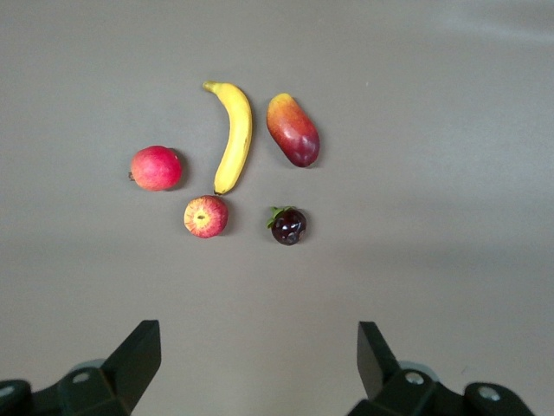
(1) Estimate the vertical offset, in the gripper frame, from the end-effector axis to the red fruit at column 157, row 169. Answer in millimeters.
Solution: up 97 millimeters
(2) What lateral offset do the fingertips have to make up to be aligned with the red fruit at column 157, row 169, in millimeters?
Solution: left 185 millimeters
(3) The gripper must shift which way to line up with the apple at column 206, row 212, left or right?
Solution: left
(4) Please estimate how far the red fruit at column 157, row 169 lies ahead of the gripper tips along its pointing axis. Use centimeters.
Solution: 37.8 centimeters
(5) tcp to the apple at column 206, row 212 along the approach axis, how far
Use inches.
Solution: 14.8 inches
